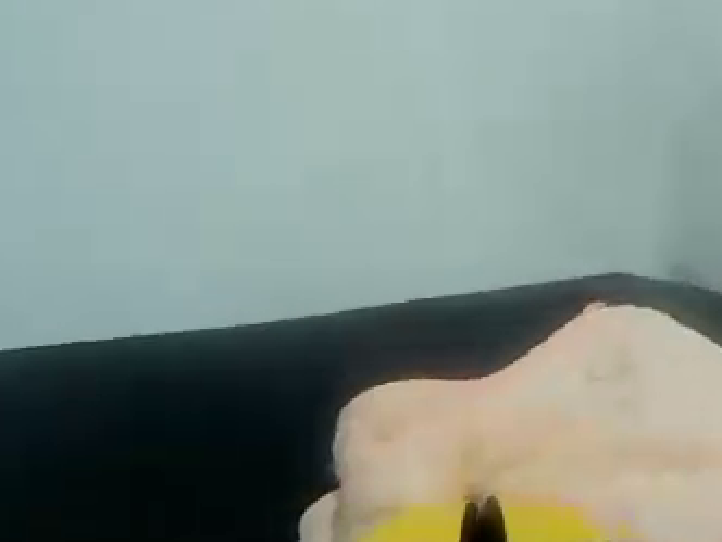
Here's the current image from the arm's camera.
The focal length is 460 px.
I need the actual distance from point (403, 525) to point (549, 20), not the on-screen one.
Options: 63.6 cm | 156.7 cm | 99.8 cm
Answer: 63.6 cm
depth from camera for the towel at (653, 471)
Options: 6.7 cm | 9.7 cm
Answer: 9.7 cm
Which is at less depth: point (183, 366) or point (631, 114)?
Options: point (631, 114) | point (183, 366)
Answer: point (183, 366)
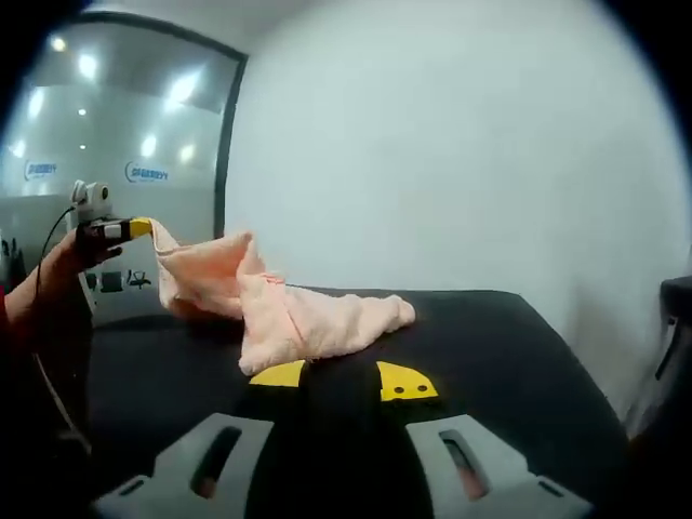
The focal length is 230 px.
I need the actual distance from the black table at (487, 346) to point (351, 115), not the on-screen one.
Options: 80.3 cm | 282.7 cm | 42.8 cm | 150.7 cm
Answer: 80.3 cm
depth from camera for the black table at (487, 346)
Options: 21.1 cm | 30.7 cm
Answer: 21.1 cm
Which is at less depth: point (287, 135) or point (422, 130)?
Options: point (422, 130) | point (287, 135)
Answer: point (422, 130)
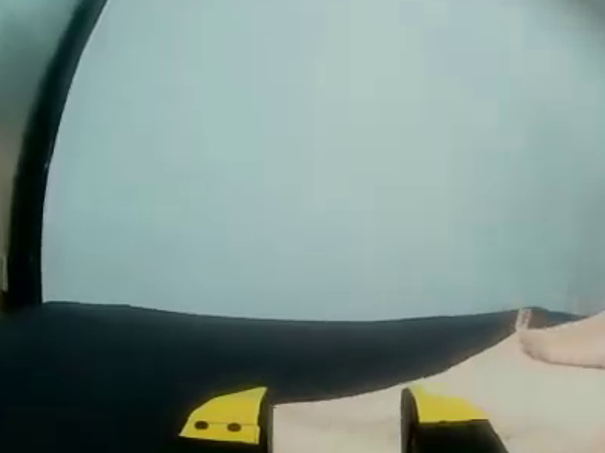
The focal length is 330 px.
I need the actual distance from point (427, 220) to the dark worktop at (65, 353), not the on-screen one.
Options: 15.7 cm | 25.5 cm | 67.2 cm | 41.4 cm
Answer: 67.2 cm
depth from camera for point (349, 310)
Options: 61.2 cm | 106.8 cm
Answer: 61.2 cm
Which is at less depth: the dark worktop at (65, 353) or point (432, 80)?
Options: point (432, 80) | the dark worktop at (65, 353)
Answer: the dark worktop at (65, 353)
